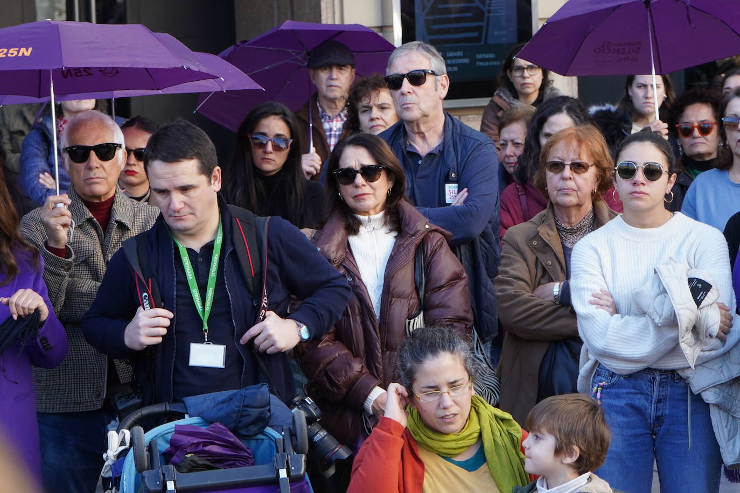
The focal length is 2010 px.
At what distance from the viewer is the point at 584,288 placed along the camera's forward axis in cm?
812

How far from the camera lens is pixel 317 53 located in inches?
515

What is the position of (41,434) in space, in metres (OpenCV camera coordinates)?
(-1.50, 0.86, 9.20)

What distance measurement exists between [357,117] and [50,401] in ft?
12.1

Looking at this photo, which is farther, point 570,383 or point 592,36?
point 592,36

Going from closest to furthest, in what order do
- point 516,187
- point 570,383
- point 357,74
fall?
point 570,383 < point 516,187 < point 357,74

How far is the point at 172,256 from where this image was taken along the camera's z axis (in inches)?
312

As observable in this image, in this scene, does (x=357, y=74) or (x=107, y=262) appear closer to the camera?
(x=107, y=262)

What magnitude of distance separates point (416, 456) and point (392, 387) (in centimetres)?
26

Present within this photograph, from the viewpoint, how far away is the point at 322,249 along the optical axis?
9.03 meters

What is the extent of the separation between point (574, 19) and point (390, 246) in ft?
7.96

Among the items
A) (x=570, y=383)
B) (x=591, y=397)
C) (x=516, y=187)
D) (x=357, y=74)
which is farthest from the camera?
(x=357, y=74)

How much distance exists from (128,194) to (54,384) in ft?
7.67

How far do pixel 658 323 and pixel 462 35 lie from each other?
9.40m

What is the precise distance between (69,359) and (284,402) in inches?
60.6

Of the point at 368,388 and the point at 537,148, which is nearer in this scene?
the point at 368,388

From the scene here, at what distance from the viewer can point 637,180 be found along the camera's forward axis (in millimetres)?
8094

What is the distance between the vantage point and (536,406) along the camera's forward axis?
6.93 meters

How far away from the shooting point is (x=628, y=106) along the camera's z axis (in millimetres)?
13219

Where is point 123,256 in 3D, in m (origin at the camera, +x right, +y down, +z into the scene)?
(-0.98, 0.04, 8.00)

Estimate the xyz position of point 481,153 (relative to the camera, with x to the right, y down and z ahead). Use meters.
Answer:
(0.57, -0.48, 10.34)

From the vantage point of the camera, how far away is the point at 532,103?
14.0 m

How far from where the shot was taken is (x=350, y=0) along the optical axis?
53.3 ft
